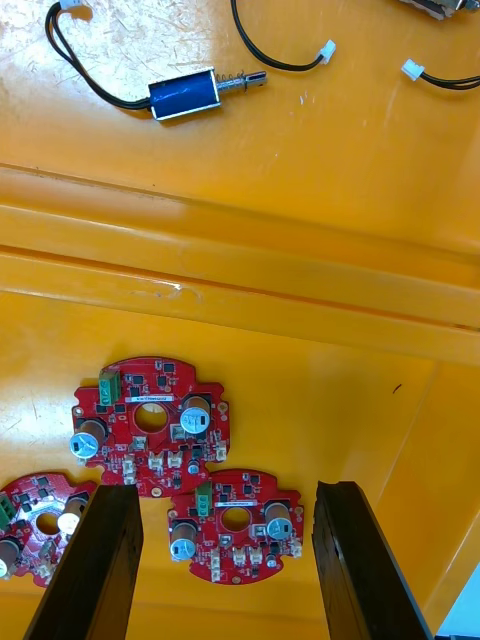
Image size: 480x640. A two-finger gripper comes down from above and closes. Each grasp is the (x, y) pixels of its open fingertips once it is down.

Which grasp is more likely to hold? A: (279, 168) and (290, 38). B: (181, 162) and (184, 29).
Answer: B

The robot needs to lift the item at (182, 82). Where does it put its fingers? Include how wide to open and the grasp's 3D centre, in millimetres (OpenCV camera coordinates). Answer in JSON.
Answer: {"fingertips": [[173, 51], [182, 147]], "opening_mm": 39, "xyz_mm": [-24, -94, 175]}

